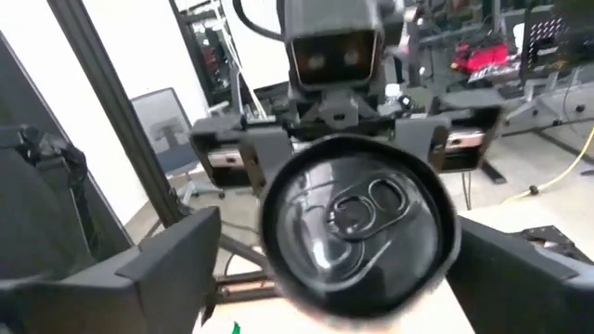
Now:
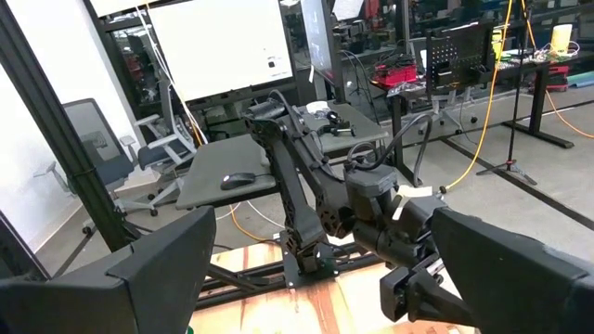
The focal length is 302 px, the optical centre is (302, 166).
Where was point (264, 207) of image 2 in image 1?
hidden
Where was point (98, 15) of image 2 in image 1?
[179, 9]
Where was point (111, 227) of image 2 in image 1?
[167, 209]
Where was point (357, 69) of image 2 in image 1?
[433, 53]
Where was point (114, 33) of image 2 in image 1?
[193, 27]
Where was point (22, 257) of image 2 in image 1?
[113, 227]
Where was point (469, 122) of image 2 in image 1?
[573, 112]
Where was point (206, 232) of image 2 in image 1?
on the gripper
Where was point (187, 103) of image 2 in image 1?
[255, 91]
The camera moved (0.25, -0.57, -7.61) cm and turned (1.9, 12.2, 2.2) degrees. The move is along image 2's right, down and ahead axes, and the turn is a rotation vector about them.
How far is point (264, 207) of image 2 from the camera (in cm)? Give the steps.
Match in image 1: hidden, so can't triangulate
Depth ≈ 265.5 cm
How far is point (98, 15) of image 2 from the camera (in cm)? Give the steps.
Match in image 1: (179, 9)
Lens distortion: small
Corrected for the turn = (179, 9) rotated by (-1.9, -12.2, -2.2) degrees = (92, 10)
Disparity in x = 92 - 98 = -6 px, too small to triangulate
Depth ≈ 285.7 cm
